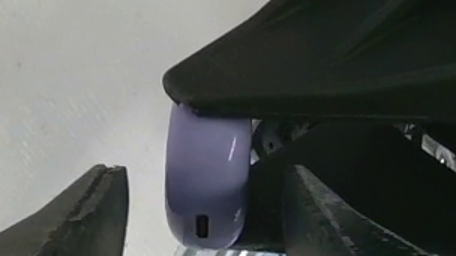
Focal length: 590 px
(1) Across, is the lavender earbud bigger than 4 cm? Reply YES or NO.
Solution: NO.
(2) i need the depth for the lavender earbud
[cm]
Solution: 13 cm.
